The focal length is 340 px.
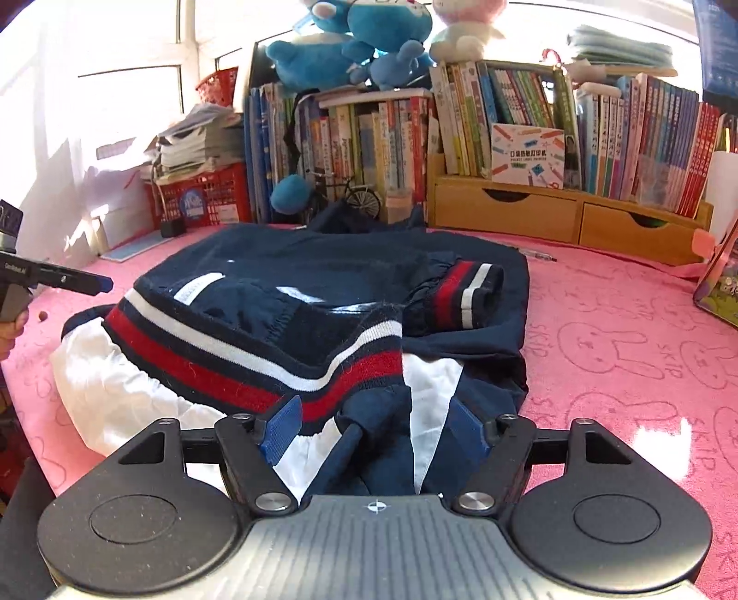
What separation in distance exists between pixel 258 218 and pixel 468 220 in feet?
1.368

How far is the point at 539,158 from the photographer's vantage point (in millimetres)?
440

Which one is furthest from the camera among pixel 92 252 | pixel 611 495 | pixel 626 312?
pixel 92 252

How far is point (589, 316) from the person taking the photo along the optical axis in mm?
307

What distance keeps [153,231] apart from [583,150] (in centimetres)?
101.1

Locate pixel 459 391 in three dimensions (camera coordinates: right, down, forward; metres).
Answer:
(0.054, 0.047, 0.217)

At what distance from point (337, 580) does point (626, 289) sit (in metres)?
0.457

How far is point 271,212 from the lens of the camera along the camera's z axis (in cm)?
65.4

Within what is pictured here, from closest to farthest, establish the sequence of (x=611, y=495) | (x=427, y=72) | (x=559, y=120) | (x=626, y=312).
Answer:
(x=611, y=495) < (x=626, y=312) < (x=559, y=120) < (x=427, y=72)

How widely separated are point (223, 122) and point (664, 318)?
0.809 metres

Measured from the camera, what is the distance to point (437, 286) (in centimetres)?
29.2

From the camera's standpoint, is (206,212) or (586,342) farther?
(206,212)

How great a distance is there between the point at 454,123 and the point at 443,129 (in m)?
0.025

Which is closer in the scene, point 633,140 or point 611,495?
point 611,495

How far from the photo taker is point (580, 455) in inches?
2.63

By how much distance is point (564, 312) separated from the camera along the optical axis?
31.6 centimetres

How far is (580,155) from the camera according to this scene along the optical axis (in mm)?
448

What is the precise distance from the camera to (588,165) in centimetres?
43.6

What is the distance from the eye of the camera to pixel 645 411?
192mm

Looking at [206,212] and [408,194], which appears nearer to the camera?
[408,194]

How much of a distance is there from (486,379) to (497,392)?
0.014 metres

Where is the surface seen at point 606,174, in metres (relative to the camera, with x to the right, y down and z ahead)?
(0.361, -0.226, 0.419)

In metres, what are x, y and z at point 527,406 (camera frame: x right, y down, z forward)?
(0.103, 0.060, 0.215)
